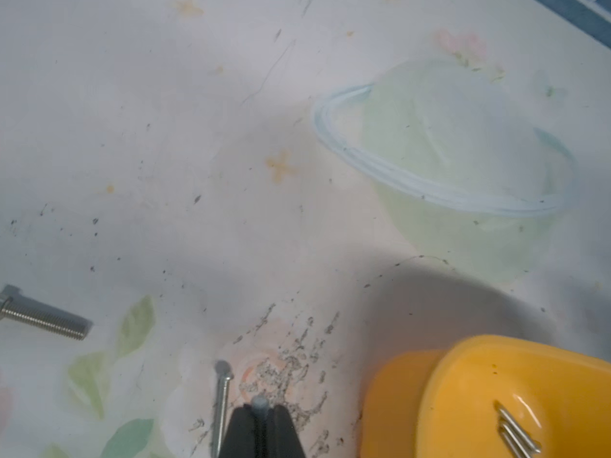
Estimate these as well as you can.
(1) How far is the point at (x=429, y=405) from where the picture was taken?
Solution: The camera is separated from the point at (x=429, y=405) by 6.2in.
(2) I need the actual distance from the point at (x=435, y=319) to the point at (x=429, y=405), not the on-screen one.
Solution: The real-world distance between the point at (x=435, y=319) and the point at (x=429, y=405) is approximately 4.0in.
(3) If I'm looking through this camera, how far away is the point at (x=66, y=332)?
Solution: The distance from the camera to the point at (x=66, y=332) is 6.0in.
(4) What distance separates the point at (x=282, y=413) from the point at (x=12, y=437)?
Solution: The straight-line distance between the point at (x=282, y=413) and the point at (x=12, y=437) is 5.9in.
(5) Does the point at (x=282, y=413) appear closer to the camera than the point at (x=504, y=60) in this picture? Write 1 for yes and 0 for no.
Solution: 1
